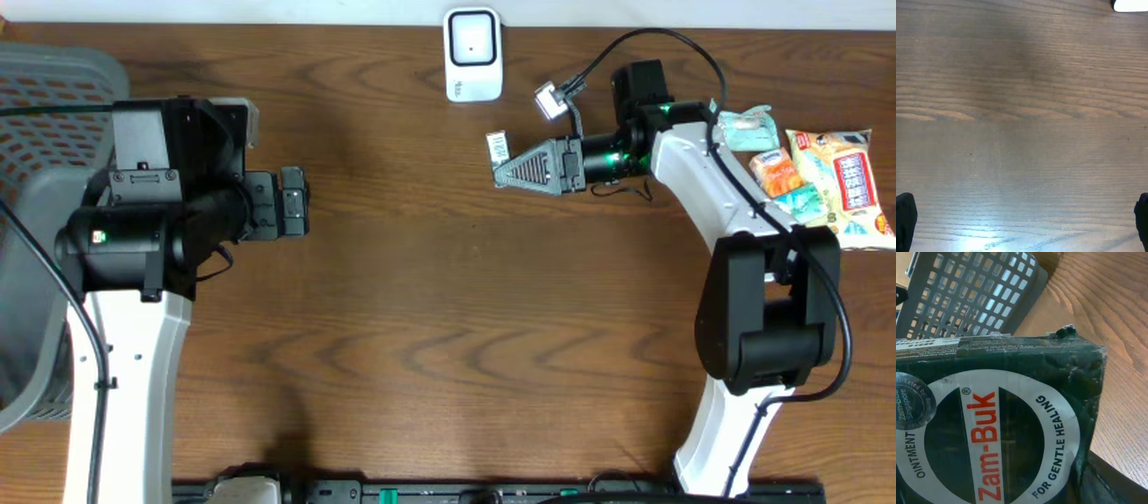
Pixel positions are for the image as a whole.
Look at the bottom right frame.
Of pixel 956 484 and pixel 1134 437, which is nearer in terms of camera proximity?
pixel 956 484

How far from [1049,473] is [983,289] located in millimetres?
477

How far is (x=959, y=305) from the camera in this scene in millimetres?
493

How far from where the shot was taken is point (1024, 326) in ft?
1.85

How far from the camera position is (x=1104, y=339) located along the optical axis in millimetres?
341

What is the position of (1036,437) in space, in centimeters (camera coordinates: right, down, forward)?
(0.4, 1.7, 6.6)

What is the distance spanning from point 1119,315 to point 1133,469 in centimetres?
19.6

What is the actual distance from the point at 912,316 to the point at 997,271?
20.9 centimetres

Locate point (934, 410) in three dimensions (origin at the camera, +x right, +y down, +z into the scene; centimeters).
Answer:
(-2.3, 0.9, 5.8)

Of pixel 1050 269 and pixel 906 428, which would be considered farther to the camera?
pixel 1050 269

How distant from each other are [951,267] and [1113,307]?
0.30 metres

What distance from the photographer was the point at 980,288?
483mm

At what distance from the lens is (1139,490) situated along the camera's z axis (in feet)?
0.20

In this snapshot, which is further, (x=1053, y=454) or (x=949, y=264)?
(x=949, y=264)

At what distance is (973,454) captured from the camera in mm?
65

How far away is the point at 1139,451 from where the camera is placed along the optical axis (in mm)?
252

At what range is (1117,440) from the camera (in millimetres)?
274
